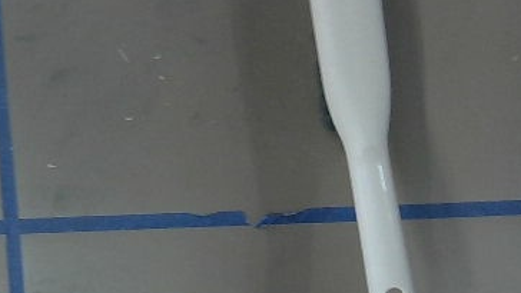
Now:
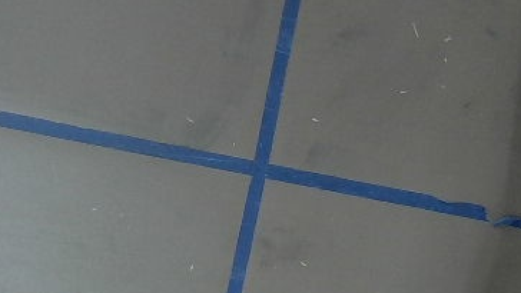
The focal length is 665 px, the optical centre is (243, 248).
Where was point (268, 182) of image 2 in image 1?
[23, 237]
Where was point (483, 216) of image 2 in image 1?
[243, 221]
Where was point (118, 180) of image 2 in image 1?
out of view
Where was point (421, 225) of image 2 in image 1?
[184, 243]
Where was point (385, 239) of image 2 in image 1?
[153, 265]
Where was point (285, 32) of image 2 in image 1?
out of view
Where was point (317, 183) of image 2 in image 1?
[70, 227]
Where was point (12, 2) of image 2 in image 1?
out of view
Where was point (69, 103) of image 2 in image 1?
out of view
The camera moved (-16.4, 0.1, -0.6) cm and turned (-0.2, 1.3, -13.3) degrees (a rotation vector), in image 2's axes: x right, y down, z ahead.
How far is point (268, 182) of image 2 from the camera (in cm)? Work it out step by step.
In image 1: (23, 237)
Lens distortion: small
Corrected for the turn = (23, 237) rotated by (0.2, -1.3, 13.3) degrees = (15, 182)
Disparity in x = 15 - 268 = -253 px
Pixels from centre = 15 - 243 = -228 px
Depth = (focal length * move right - pixels from centre * move ahead) / disparity = (665 * (-16.4) - (-228) * (-0.6)) / (-253) = (-10906 - 136.8) / (-253) = -11042.8 / (-253) = 43.6 cm
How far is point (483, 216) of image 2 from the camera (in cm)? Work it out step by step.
In image 1: (243, 221)
Lens distortion: small
Corrected for the turn = (243, 221) rotated by (0.2, -1.3, 13.3) degrees = (235, 218)
Disparity in x = 235 - 483 = -248 px
Pixels from centre = 235 - 243 = -8 px
Depth = (focal length * move right - pixels from centre * move ahead) / disparity = (665 * (-16.4) - (-8) * (-0.6)) / (-248) = (-10906 - 4.8) / (-248) = -10910.8 / (-248) = 44.0 cm
